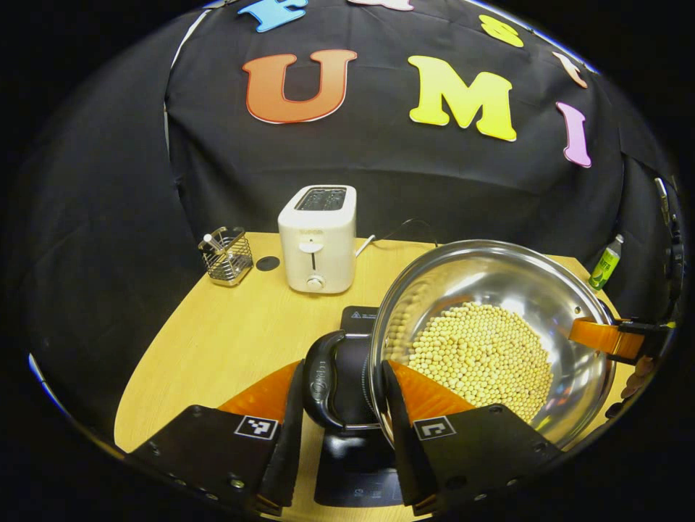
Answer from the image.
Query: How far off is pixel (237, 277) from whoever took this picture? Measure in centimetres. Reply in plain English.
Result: Approximately 40.5 cm.
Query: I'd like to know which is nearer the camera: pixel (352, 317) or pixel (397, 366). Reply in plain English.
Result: Closer: pixel (397, 366)
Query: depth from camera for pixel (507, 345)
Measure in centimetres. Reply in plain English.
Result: The depth is 18.1 cm.
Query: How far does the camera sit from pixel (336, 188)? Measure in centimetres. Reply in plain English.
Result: Close to 46.5 cm.
